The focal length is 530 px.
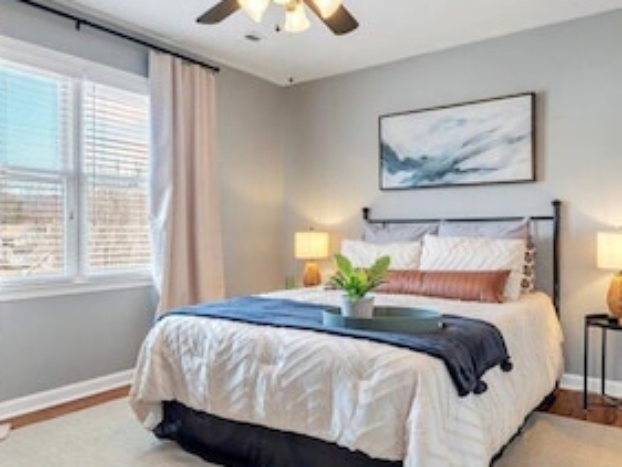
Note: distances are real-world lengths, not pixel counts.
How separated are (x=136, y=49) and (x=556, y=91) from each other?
3.00 metres

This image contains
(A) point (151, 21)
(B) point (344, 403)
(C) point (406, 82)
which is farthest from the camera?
(C) point (406, 82)

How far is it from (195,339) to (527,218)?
2.48 meters

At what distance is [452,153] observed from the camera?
13.2ft

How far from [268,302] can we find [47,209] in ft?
5.20

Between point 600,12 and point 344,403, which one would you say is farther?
point 600,12

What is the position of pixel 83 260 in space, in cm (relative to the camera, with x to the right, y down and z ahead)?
(-153, 18, 358)

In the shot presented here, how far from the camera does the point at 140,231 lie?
395 centimetres

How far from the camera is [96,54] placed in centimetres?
357

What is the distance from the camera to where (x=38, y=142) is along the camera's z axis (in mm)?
3347

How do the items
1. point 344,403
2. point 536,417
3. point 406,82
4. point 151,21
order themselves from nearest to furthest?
point 344,403 → point 536,417 → point 151,21 → point 406,82

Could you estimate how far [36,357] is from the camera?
3318 millimetres

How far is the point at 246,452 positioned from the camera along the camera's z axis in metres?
2.40

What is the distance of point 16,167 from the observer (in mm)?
3238

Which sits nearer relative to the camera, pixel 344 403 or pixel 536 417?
pixel 344 403

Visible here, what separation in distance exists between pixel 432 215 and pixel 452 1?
161 cm

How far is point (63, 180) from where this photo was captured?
11.4ft

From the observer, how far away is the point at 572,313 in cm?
355

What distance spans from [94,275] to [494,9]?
127 inches

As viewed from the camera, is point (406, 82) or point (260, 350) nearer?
point (260, 350)

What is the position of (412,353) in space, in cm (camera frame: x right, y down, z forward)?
(38, 44, 193)

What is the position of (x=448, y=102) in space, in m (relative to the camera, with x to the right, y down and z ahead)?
(1.08, -1.03, 4.11)

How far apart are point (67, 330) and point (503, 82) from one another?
11.5 ft
